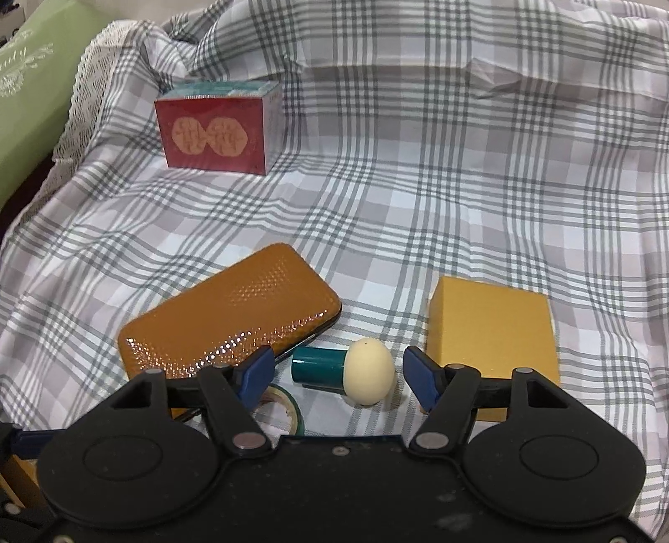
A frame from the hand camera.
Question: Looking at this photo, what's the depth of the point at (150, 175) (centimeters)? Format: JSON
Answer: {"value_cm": 31.4}

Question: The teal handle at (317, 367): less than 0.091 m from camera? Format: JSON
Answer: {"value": false}

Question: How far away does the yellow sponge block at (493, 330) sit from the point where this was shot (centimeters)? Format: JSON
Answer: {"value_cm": 17.1}

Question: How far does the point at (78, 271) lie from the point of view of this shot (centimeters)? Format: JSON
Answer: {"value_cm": 20.8}

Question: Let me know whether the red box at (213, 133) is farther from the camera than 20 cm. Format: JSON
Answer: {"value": true}

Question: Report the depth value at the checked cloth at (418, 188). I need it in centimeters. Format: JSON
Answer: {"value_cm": 31.5}

